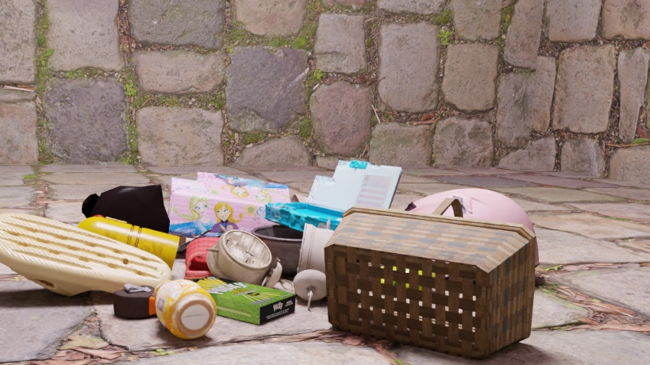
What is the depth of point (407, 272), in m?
1.082
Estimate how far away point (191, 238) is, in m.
1.241
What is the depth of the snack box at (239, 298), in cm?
97.9
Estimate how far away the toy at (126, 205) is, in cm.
123.3
